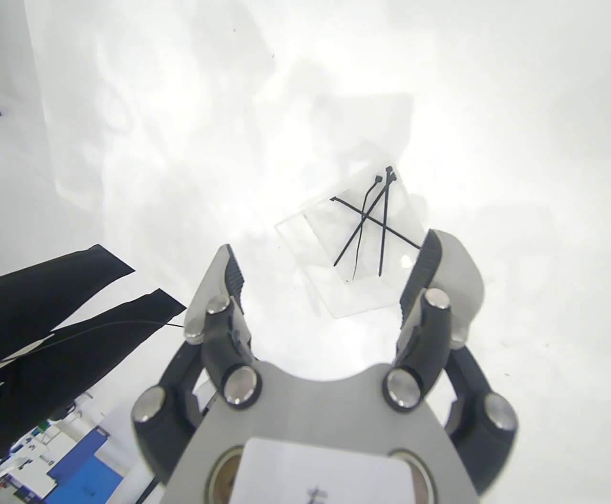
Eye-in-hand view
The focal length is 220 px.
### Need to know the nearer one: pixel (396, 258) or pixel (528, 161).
Pixel (528, 161), I think.

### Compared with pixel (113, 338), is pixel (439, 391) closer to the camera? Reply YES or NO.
YES

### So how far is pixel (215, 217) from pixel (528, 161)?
Looks like 10.1 inches.

